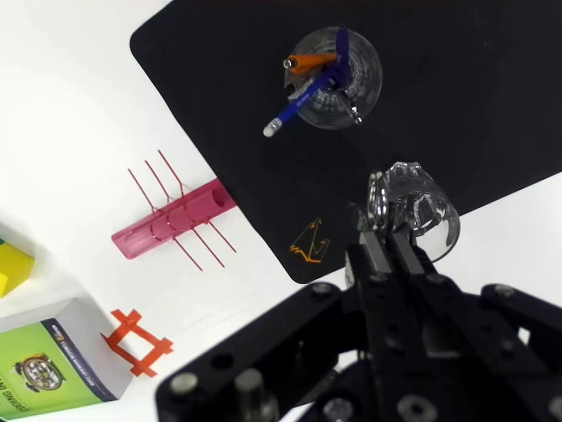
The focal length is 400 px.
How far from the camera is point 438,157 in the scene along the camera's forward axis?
44.3cm

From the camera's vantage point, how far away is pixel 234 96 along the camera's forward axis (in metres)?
0.460

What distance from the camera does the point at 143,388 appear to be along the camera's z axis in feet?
2.302

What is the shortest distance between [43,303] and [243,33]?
53.0 centimetres

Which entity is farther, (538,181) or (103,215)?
(103,215)

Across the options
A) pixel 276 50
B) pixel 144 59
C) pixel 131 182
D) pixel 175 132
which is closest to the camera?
pixel 276 50

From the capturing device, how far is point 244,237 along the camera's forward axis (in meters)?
0.538

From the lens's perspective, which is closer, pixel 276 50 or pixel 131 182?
pixel 276 50

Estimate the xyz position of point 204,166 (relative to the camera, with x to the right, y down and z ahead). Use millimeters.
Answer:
(-94, -55, 504)

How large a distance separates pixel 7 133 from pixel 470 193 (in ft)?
1.915

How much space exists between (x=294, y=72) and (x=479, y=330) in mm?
265

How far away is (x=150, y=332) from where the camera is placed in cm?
64.3

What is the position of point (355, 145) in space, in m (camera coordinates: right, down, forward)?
(0.086, -0.076, 0.456)

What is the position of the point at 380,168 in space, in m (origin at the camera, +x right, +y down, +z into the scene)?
(0.117, -0.050, 0.462)

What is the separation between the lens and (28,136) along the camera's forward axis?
0.534 m

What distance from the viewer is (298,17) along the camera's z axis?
41.3 centimetres

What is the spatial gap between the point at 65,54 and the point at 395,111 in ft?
1.259

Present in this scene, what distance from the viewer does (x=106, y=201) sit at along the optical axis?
0.555m

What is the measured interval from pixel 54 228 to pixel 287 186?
0.348 meters

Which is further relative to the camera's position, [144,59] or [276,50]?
[144,59]

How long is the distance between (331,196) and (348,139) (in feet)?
0.240

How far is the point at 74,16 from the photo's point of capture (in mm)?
458

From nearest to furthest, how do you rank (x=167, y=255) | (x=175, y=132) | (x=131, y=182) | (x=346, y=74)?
(x=346, y=74) → (x=175, y=132) → (x=131, y=182) → (x=167, y=255)
